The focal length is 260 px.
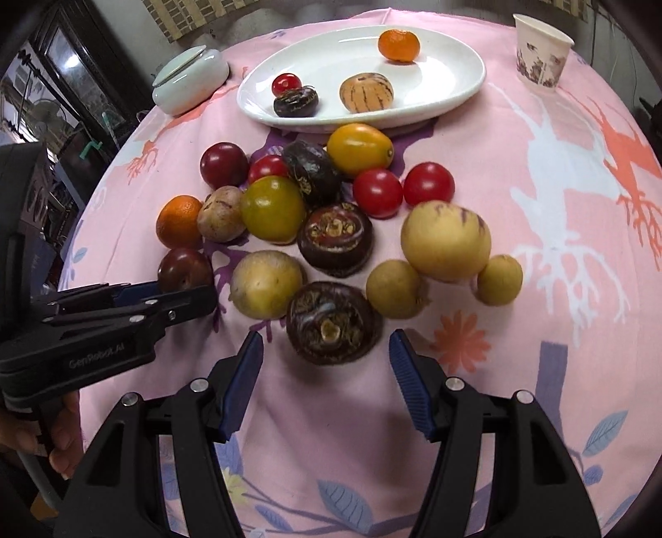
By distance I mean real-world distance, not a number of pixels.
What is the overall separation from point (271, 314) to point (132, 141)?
476 millimetres

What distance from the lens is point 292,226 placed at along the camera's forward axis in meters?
0.14

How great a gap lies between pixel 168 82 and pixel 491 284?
458mm

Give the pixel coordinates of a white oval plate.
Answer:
(451,70)

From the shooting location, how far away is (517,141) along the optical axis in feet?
0.46

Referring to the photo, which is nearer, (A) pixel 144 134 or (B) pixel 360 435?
(B) pixel 360 435

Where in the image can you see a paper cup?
[540,52]

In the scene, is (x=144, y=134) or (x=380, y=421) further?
(x=144, y=134)

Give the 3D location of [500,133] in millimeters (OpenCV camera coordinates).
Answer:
(138, -109, 147)

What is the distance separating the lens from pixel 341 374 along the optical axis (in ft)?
0.41

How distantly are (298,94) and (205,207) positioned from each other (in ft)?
0.41

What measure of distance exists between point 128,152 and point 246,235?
0.39 metres

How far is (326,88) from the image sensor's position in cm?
21.3

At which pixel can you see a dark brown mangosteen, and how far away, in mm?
(333,323), 115 mm

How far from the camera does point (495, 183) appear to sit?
0.447ft

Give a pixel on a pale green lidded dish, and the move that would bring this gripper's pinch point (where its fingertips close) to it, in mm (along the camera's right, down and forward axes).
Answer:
(190, 79), offset (-206, -322, 127)

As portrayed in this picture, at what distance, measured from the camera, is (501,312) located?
0.369ft

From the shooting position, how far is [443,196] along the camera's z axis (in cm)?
12.7

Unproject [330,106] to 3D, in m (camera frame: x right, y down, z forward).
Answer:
(0.002, -0.149, 0.197)

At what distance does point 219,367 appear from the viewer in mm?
86

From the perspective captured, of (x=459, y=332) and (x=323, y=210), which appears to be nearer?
(x=459, y=332)
